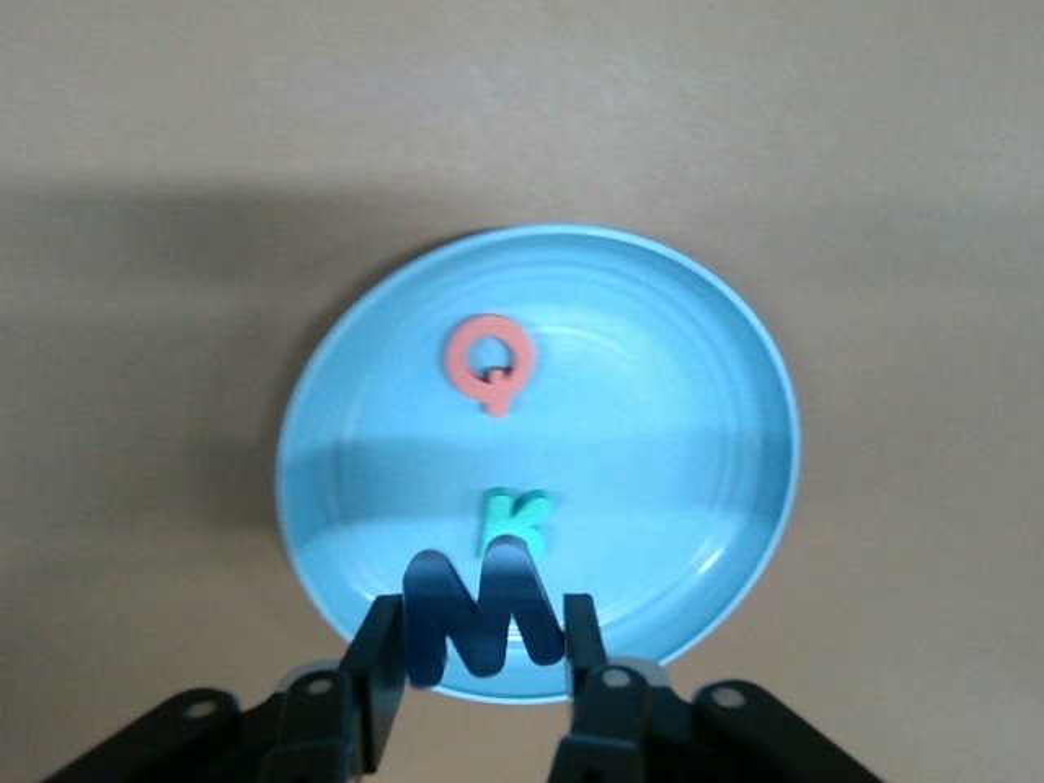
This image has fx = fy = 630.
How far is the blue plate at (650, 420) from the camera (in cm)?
23.4
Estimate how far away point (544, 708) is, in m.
0.299
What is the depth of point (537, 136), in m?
0.220
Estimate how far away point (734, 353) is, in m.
0.241
